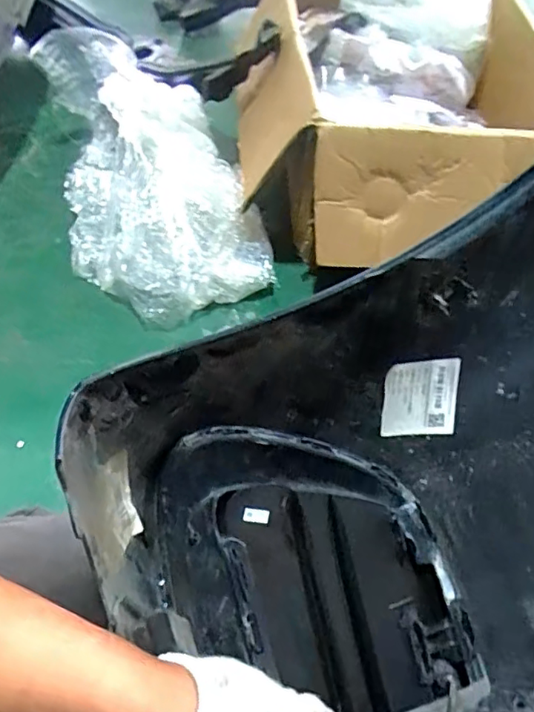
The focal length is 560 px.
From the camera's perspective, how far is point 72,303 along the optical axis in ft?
3.293

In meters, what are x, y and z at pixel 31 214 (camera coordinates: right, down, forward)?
(-0.478, -0.287, 1.134)

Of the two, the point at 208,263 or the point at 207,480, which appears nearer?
the point at 207,480

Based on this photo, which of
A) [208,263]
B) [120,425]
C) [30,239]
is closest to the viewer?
[120,425]

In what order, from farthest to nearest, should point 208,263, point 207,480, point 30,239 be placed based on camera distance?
1. point 30,239
2. point 208,263
3. point 207,480

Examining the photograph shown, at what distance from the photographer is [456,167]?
0.895 meters

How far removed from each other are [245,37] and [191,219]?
93.8 centimetres

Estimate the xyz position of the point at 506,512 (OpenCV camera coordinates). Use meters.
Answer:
(0.236, 0.154, 0.550)

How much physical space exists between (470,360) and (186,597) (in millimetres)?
334

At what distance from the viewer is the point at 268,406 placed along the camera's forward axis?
50.4 centimetres

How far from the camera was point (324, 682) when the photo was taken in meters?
0.470

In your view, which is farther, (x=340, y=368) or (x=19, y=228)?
(x=19, y=228)

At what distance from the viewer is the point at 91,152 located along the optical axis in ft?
4.045

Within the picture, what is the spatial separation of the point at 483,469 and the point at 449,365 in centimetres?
11.7

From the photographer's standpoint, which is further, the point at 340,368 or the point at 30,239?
the point at 30,239

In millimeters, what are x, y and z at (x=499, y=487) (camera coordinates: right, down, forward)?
(228, 129, 548)

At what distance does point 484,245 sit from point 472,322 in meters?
0.071

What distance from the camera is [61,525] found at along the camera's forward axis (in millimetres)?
484

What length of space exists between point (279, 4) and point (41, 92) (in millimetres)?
636

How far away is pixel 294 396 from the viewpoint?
51.0 centimetres

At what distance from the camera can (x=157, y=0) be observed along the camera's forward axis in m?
1.936

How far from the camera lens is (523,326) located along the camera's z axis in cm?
50.1

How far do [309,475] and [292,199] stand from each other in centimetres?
66.4
